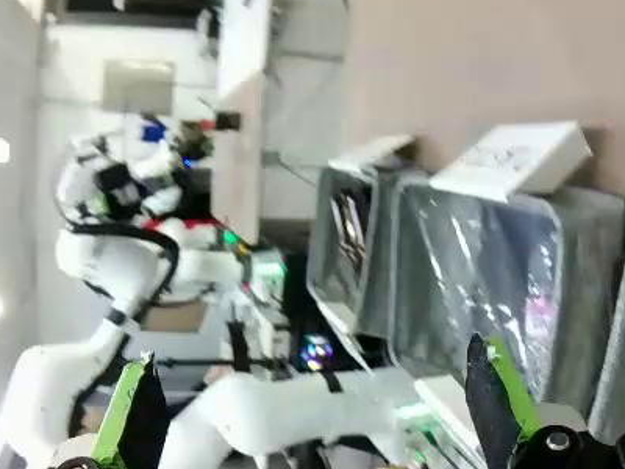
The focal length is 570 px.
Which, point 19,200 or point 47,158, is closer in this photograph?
point 19,200

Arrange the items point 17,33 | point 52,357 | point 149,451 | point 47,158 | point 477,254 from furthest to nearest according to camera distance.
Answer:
1. point 47,158
2. point 17,33
3. point 52,357
4. point 477,254
5. point 149,451

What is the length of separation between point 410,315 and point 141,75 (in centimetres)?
519.5

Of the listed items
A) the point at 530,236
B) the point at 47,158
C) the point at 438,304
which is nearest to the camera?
the point at 530,236

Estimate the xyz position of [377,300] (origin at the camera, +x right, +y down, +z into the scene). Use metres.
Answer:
(0.081, 0.082, 0.700)

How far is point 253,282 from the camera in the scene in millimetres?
1999

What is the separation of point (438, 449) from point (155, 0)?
5.242m

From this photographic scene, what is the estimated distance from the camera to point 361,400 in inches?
36.51

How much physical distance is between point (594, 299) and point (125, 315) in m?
0.788

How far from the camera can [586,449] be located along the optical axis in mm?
98

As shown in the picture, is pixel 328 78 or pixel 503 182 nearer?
pixel 503 182

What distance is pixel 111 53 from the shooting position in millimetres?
5119

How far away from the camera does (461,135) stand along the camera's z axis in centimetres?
67.4

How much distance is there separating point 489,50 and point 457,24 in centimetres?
9.0

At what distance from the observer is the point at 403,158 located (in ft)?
2.715

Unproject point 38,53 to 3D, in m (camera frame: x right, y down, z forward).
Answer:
(-2.588, -1.714, 4.787)

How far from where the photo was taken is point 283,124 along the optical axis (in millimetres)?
2215

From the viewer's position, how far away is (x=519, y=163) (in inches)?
17.75

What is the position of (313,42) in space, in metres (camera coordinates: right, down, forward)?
(0.007, -0.820, 2.354)

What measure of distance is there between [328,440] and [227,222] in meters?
1.471

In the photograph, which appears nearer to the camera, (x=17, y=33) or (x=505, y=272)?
(x=505, y=272)

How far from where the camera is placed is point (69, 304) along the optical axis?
506.3 centimetres

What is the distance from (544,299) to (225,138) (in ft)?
6.683
